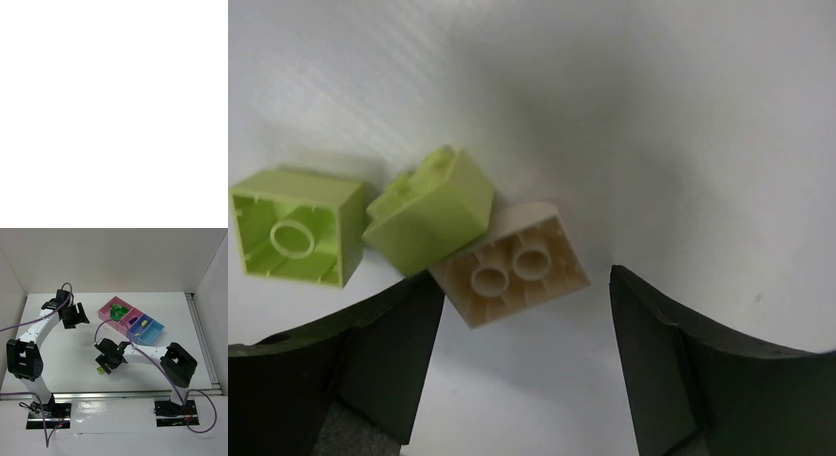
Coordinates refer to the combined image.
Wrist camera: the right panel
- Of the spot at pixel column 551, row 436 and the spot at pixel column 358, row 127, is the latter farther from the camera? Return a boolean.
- False
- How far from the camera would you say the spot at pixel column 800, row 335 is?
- 7.0 inches from the camera.
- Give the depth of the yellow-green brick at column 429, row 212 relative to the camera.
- It's 4.1 inches away.
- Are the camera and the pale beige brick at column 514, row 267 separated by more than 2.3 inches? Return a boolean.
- True
